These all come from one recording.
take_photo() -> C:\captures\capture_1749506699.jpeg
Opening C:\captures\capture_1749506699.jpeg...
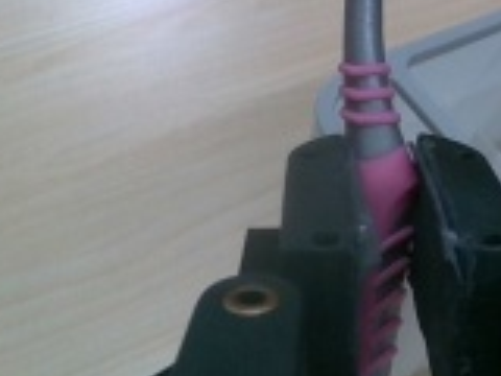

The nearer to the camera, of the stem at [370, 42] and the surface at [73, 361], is the stem at [370, 42].
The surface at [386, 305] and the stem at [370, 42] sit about 40 millimeters from each other.
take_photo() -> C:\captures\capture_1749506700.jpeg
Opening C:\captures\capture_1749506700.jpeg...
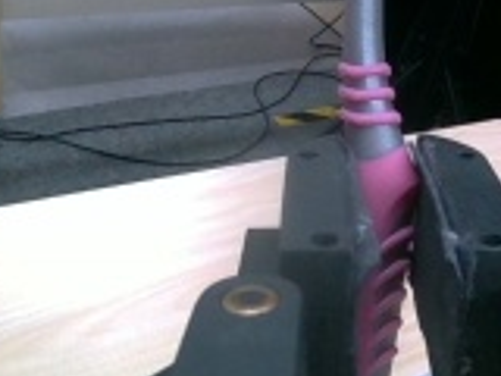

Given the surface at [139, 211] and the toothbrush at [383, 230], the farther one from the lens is the surface at [139, 211].
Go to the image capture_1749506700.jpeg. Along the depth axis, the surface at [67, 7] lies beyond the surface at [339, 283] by 1388 millimeters.
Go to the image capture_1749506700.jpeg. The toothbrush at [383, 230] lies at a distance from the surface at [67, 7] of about 1477 millimeters.
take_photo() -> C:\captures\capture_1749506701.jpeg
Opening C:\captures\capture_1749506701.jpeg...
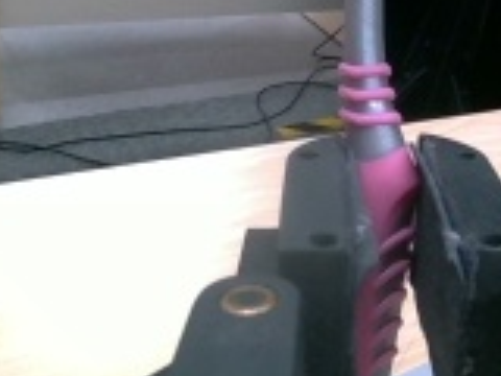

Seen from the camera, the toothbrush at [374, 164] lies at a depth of 101 millimeters.
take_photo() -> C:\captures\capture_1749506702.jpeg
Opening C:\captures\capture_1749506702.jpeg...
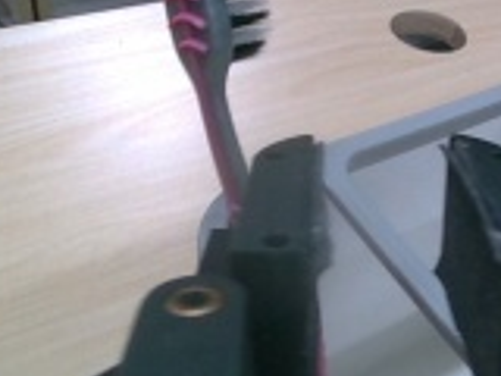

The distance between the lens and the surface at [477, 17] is 432 millimeters.
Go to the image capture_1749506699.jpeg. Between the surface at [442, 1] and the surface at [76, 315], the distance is 291 millimeters.
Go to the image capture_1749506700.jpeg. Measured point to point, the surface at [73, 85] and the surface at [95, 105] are 78 millimeters apart.
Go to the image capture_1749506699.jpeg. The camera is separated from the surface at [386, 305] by 101 millimeters.
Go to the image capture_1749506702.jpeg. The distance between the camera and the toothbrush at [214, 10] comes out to 133 millimeters.
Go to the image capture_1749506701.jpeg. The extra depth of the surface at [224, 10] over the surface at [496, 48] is 230 millimeters.
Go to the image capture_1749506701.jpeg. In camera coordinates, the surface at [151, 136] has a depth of 1623 millimeters.
